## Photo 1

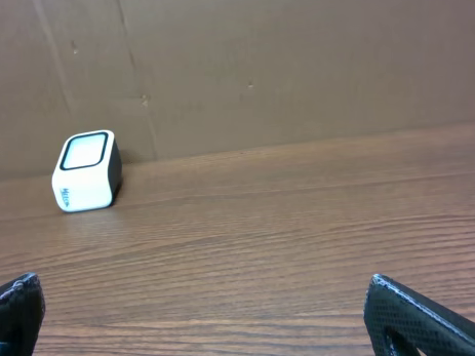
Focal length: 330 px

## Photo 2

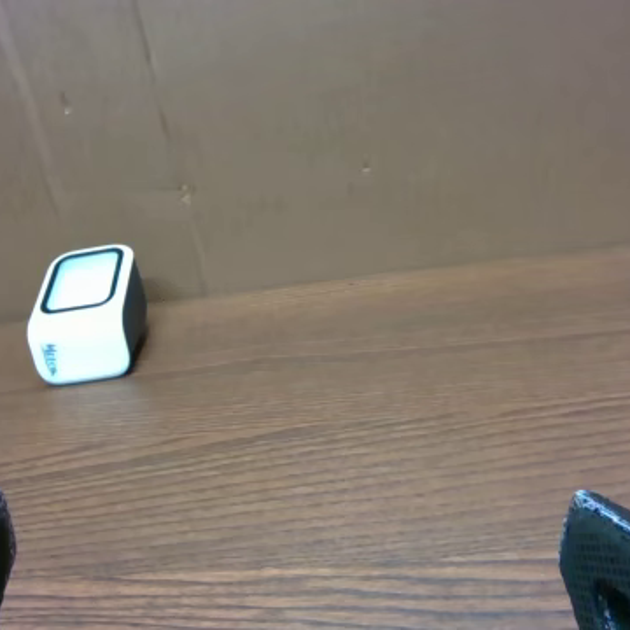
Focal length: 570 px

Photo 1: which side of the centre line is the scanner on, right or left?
Left

